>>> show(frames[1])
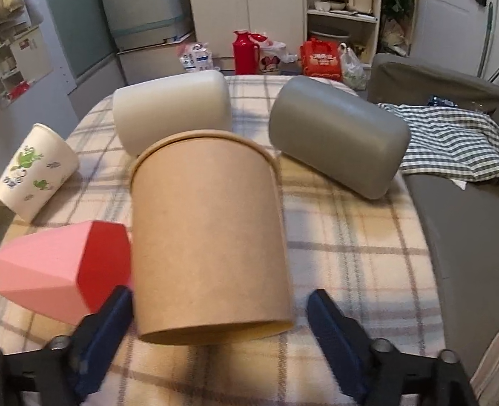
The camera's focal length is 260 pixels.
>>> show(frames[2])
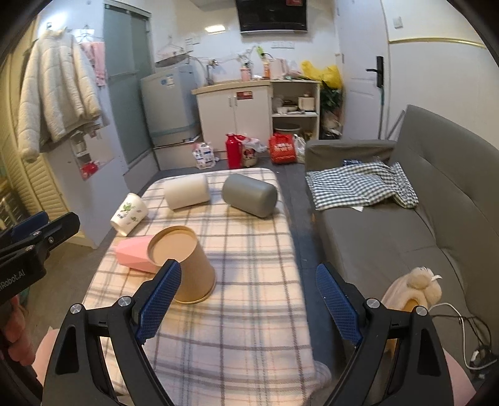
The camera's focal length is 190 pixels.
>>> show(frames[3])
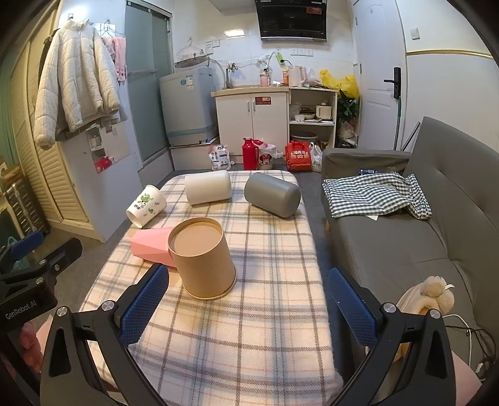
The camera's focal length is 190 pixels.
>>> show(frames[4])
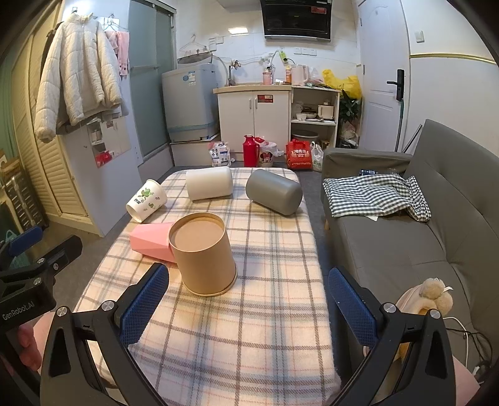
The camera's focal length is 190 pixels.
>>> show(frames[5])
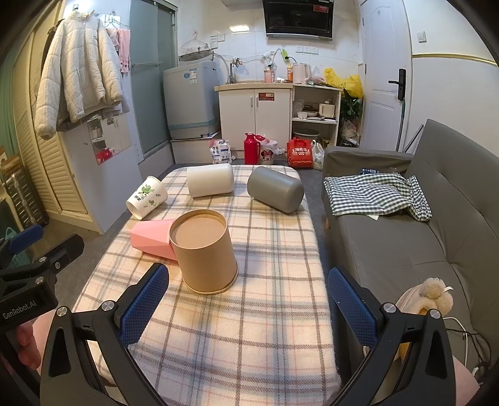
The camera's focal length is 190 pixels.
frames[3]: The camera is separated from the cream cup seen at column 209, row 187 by 42 cm.
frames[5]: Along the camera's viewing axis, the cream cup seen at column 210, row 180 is 41 cm out.
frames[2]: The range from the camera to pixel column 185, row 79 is 153 cm.
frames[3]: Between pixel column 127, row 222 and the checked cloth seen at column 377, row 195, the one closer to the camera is the checked cloth seen at column 377, row 195.
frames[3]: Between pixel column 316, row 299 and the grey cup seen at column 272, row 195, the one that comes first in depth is pixel column 316, row 299.
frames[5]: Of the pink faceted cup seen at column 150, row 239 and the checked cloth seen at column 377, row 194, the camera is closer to the pink faceted cup.
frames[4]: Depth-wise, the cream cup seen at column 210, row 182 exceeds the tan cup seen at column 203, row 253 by 21 cm.
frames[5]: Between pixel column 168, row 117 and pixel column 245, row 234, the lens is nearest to pixel column 245, row 234.
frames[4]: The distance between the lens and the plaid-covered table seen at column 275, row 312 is 22 cm.
